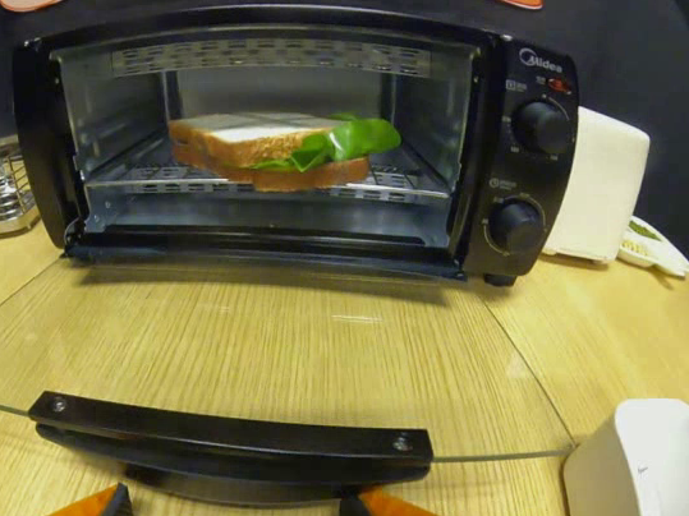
Taking the door handle at (x=232, y=438) as the closer one, how much farther is the toaster oven at (x=520, y=171) in cm? Roughly is fine. Something like 11 cm.
Taking the spot at (x=165, y=36) as the closer one, how much farther is the spot at (x=152, y=280) in cm? Roughly is fine. Something like 8 cm.
Taking the spot at (x=322, y=470) as the closer one, how much farther is the spot at (x=108, y=316) in cm? Roughly is fine. Something like 11 cm.
Taking the spot at (x=50, y=487) as the closer one, how much farther is the spot at (x=462, y=371) in cm? Roughly is fine. Something like 11 cm.
Straight-line distance, the toaster oven at (x=520, y=171) to the spot at (x=462, y=371) in cm? Roughly is fine. approx 14 cm
Compute the norm of the vector from the spot at (x=108, y=316) to the door handle at (x=232, y=438). I need it in cm. Roughly is fine. Roughly 16 cm.
